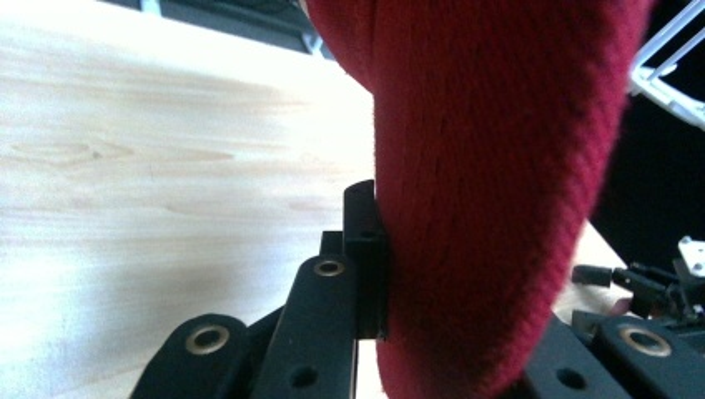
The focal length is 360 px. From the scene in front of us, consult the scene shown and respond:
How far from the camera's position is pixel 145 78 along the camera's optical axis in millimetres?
300

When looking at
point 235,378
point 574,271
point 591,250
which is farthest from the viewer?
point 591,250

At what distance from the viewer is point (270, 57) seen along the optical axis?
0.425m

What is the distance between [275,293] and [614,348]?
20.5 centimetres

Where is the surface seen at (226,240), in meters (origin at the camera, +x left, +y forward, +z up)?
(0.085, 0.244, -0.027)

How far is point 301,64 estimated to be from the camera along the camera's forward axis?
0.452 meters

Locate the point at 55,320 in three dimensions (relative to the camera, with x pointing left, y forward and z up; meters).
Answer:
(0.142, 0.171, -0.057)

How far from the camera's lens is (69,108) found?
24.6 centimetres

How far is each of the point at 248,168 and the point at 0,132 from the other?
14.9 cm

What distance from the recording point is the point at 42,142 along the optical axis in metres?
0.223

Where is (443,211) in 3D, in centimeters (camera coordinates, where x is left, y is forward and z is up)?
(-1.5, 6.1, -0.2)

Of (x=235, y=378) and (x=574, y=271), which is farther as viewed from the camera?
(x=574, y=271)

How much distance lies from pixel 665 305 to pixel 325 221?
36.2 cm

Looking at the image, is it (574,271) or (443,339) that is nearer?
(443,339)

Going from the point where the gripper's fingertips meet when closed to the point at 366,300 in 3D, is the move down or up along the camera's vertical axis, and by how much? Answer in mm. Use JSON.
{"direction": "down", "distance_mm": 29}

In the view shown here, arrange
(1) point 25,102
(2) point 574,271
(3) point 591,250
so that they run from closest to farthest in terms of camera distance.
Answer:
1. (1) point 25,102
2. (2) point 574,271
3. (3) point 591,250

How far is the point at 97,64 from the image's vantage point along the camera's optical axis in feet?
0.935

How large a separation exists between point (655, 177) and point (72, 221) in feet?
4.346

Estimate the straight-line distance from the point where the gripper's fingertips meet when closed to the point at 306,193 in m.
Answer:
0.206

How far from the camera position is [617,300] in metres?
0.457

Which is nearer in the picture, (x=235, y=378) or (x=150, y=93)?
(x=235, y=378)

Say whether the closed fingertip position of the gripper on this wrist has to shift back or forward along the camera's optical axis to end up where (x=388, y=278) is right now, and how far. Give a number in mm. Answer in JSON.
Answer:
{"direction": "back", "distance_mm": 20}

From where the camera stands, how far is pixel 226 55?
0.382 m

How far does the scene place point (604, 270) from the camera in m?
0.423

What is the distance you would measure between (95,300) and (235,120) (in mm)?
187

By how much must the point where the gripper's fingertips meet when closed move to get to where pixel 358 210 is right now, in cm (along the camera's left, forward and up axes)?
(0.3, -1.1, -0.7)
